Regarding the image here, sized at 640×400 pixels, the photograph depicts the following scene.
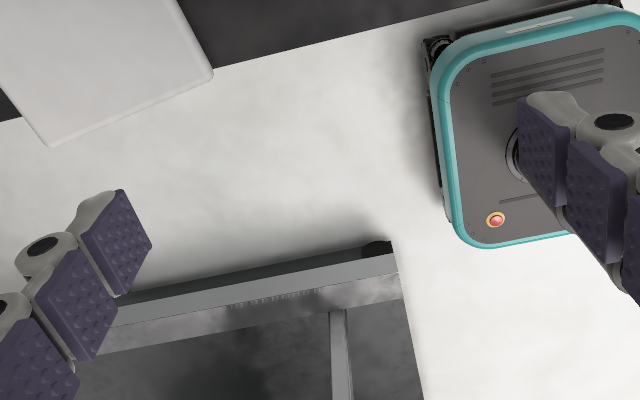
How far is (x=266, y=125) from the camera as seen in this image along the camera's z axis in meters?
1.393

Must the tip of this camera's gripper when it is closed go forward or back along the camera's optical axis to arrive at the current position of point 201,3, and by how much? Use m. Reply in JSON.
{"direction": "forward", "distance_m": 0.221}

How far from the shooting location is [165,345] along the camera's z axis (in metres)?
1.650

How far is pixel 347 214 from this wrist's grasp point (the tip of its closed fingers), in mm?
1401

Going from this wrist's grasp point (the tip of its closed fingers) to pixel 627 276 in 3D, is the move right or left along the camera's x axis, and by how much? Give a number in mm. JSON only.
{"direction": "right", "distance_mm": 60}

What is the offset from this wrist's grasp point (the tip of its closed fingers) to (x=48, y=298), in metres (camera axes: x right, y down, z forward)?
(-0.060, 0.029, -0.039)

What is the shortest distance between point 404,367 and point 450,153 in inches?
34.34

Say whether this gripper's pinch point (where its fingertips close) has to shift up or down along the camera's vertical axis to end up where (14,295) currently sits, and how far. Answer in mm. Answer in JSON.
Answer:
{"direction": "down", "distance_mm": 28}

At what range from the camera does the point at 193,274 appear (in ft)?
5.455

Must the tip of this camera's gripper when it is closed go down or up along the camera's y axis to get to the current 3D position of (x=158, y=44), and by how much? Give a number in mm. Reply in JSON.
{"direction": "up", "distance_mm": 109}

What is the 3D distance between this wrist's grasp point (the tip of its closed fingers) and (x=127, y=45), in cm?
28.5

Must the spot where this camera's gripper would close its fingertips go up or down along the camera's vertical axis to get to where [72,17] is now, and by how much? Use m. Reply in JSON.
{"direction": "up", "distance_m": 0.125}

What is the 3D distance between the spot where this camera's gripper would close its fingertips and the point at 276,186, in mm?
1351

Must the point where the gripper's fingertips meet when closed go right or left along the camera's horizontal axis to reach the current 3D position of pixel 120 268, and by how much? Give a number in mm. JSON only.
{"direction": "left", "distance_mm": 56}

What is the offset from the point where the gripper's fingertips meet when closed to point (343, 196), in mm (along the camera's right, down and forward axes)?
(71, -4, 1364)

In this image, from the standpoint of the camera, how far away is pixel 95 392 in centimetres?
176.6

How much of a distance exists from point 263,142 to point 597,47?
0.848 metres

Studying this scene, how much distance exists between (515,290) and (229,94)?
3.789 ft

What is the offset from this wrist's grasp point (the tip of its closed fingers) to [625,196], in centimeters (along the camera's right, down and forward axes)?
(6.0, 0.6, -5.1)

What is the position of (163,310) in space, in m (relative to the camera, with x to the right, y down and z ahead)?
(-0.469, 0.331, 1.491)
